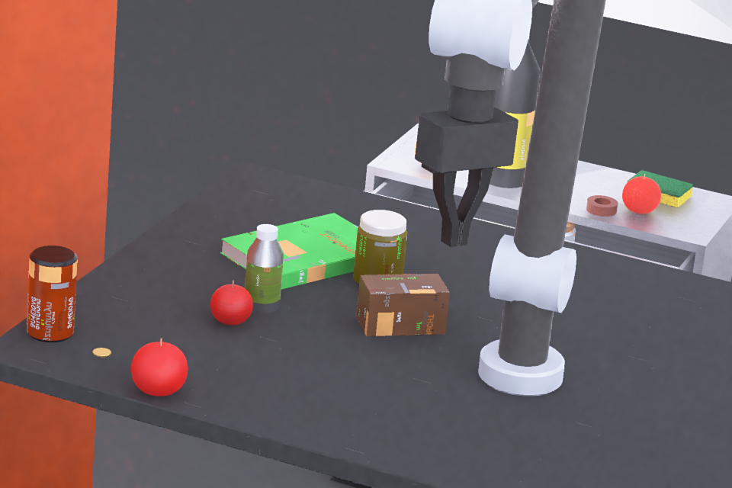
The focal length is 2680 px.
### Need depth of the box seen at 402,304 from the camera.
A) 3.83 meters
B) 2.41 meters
A)

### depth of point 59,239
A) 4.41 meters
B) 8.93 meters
A)

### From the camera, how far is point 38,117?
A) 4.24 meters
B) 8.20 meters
A)

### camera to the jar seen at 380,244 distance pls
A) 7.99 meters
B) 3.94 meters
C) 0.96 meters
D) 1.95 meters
B)

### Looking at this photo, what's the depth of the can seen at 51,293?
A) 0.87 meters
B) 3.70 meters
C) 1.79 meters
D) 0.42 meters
B)

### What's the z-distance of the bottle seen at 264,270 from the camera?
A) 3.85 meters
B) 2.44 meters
A)

